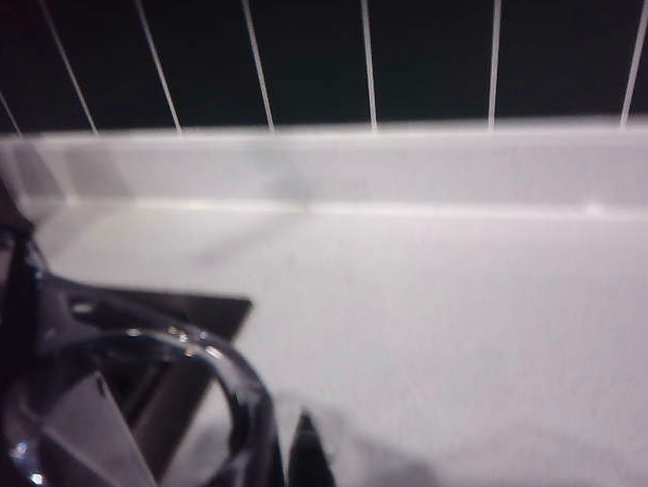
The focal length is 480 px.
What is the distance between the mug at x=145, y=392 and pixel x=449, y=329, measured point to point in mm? Looks like 156 mm.
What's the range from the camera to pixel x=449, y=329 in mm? The camera is 251 mm from pixel x=449, y=329.
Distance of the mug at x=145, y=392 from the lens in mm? Somewhere near 238 mm.
